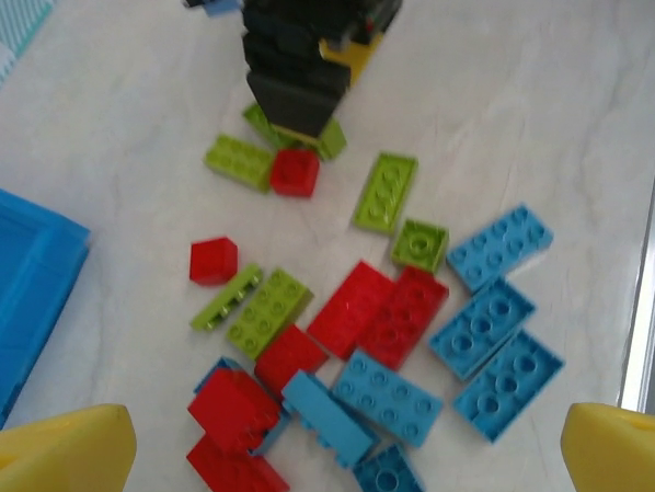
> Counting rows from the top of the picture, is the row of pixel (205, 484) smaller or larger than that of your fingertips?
larger
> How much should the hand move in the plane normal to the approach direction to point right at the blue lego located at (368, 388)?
right: 15 mm, down: 117 mm
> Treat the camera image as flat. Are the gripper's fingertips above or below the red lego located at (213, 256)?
below
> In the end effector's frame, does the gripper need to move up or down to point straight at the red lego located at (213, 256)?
down
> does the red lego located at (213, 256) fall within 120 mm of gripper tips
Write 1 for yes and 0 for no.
0
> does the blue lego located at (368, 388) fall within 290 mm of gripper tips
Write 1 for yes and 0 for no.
1
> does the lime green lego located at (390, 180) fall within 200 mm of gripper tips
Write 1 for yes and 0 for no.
0
